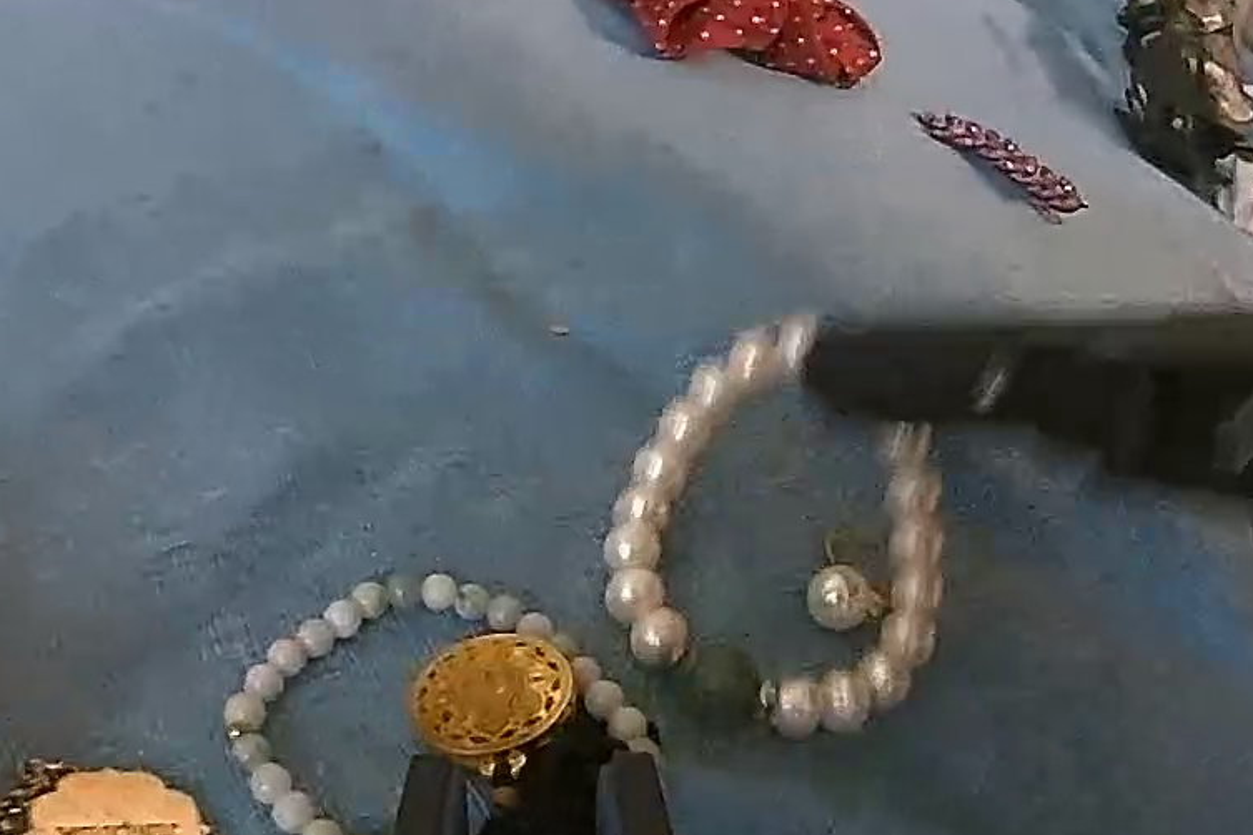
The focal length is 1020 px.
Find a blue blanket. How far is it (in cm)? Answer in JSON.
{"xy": [45, 210], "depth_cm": 20.8}
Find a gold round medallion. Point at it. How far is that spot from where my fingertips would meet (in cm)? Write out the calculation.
Where the fingertips would meet: at (532, 787), depth ~ 13.1 cm
Gold round medallion: at (495, 696), depth ~ 14.6 cm
Forward = object depth - fingertip depth = 14.6 - 13.1 = 1.5 cm
Right of the fingertips ~ -0.5 cm
Down from the fingertips ~ -1.0 cm
Straight-line distance = sqrt(forward**2 + right**2 + down**2) = sqrt(1.5**2 + (-0.5)**2 + (-1.0)**2) = 1.9 cm
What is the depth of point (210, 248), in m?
0.208
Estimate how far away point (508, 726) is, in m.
0.143
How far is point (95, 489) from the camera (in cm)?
16.4
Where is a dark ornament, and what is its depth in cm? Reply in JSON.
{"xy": [1185, 77], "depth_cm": 37.6}
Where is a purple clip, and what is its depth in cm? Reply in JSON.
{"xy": [1005, 158], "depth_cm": 31.2}
